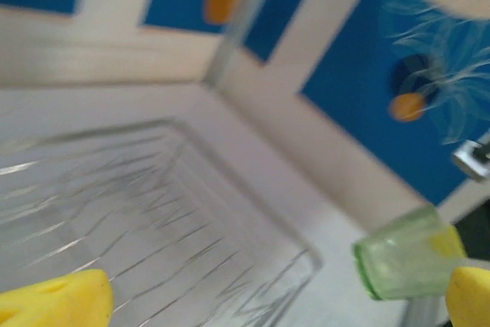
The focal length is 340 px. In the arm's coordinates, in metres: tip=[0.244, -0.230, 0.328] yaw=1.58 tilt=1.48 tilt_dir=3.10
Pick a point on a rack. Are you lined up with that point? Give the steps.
Rack: at (171, 214)
Where the gripper would land if lowered vertically: below the picture
Offset right in the picture ≈ -0.019 m
Offset up in the picture ≈ 0.327 m
Picture right, in the arm's axes = (cos(yaw), sin(yaw)) = (cos(1.58), sin(1.58)) = (-0.009, 1.000)
Picture up, in the arm's axes = (-sin(yaw), cos(yaw)) = (-1.000, -0.009)
Move = offset right × picture right + offset up × picture up = -0.019 × (-0.009, 1.000) + 0.327 × (-1.000, -0.009) = (-0.327, -0.022) m
New position = tip + move = (0.244, -0.230) + (-0.327, -0.022) = (-0.083, -0.252) m
Length of the move = √((-0.327)² + (-0.022)²) = 0.328 m
Lined up (within 0.02 m)? 0.328 ≥ 0.02, so no
